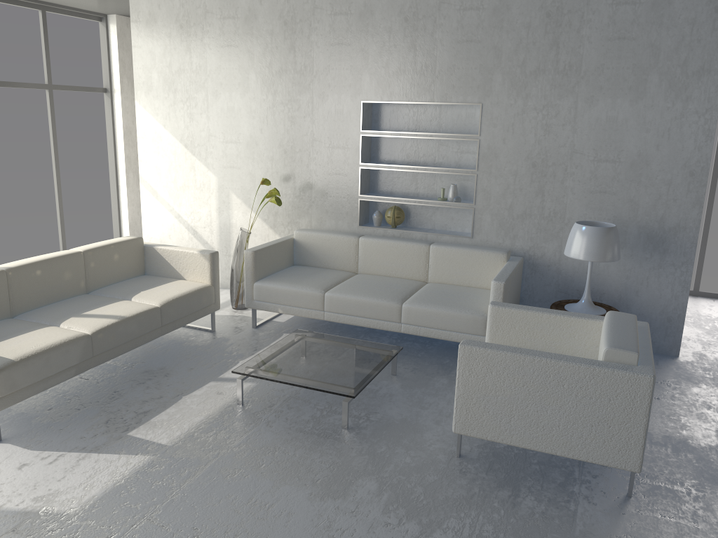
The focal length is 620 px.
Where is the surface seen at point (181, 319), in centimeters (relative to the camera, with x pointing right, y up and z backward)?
(-118, -34, -414)

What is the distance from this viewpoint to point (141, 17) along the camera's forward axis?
539 centimetres

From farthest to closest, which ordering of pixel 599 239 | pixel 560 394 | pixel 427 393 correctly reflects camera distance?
pixel 599 239, pixel 427 393, pixel 560 394

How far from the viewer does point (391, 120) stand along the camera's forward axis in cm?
496

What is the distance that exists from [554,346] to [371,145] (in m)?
2.48

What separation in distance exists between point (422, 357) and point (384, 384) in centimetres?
52

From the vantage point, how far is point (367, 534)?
2.40 meters

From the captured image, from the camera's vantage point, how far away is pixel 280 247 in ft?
15.8

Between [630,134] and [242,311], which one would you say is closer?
[630,134]

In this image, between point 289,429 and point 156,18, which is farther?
point 156,18

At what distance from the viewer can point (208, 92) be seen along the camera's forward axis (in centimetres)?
530

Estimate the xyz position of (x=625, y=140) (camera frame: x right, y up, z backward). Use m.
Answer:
(1.78, 0.86, -4.15)

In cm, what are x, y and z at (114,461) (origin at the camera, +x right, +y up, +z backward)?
(-111, -88, -283)

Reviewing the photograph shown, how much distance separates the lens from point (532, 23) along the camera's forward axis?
4.22 m

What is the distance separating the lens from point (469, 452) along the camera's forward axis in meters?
3.00

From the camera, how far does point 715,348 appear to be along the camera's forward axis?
449 cm

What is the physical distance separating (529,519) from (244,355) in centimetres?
220

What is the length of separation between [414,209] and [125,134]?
139 inches

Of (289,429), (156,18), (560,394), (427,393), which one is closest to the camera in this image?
(560,394)

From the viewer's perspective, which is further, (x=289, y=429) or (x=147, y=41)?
(x=147, y=41)

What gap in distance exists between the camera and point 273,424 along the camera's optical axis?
3220 mm

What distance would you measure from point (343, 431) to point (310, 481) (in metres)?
0.47

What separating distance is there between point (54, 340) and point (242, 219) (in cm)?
241
